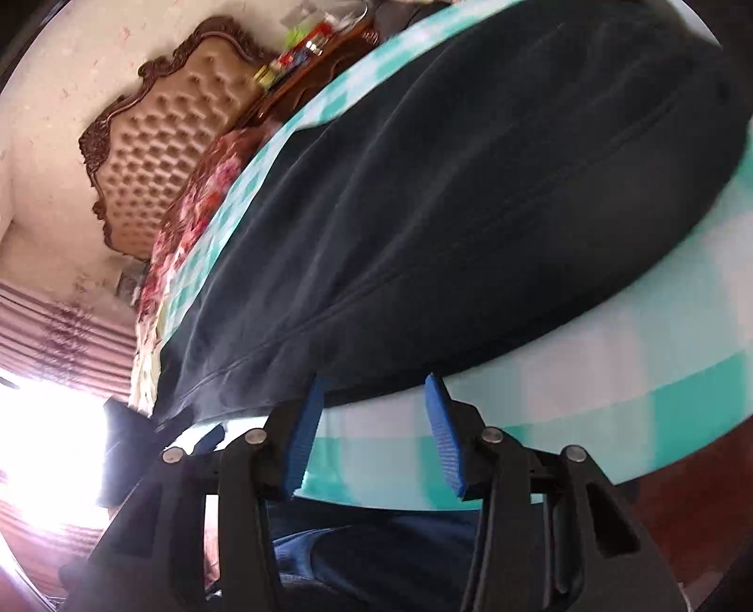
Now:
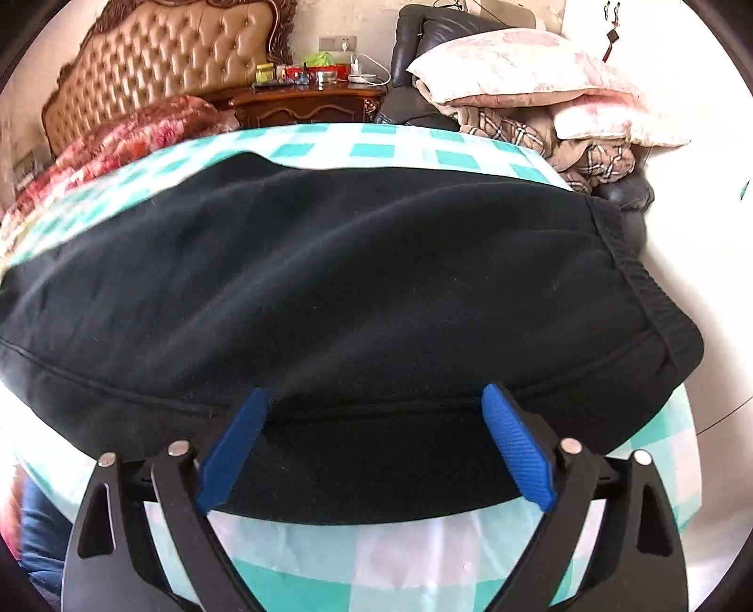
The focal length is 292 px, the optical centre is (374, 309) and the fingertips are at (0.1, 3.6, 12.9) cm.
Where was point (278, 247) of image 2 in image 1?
[356, 165]
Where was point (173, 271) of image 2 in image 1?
[296, 235]
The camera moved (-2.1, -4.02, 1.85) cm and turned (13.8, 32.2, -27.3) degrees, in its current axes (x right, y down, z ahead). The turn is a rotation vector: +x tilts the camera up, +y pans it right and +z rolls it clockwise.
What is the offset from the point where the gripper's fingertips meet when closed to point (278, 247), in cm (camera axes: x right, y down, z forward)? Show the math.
Match in image 1: (356, 165)
Lens distortion: too large to triangulate
Depth by eye ≈ 17.9 cm
Right of the camera ≈ -6.2 cm
Down from the camera ≈ -4.1 cm
From the fingertips = (right, down, depth) - fingertips = (-6.2, -4.1, 17.9) - (0.1, 3.6, 12.9) = (-6.3, -7.7, 5.0) cm
Between the fingers? no
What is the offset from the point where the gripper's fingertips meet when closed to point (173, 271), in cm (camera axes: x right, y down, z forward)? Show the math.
Match in image 1: (296, 235)
Lens distortion: noticeable, but triangulation still works here
With the camera's turn undone = (296, 235) rotated by (-13.8, -32.2, 27.3) degrees = (127, 212)
Parallax in y = 212 - 271 = -59 px
Pixels from centre = 212 - 309 = -97 px
Depth = (focal length · move down - pixels from centre · move ahead) / parallax = (292 · (-4.02) - (-97) · 1.85) / (-59) = (-1173.84 - (-179.45)) / (-59) = -994.39 / (-59) = 16.9 cm
Right of the camera ≈ -14.2 cm
Down from the camera ≈ -2.7 cm
From the fingertips = (right, down, depth) - fingertips = (-14.2, -2.7, 16.9) - (0.1, 3.6, 12.9) = (-14.3, -6.3, 4.0) cm
Between the fingers? no
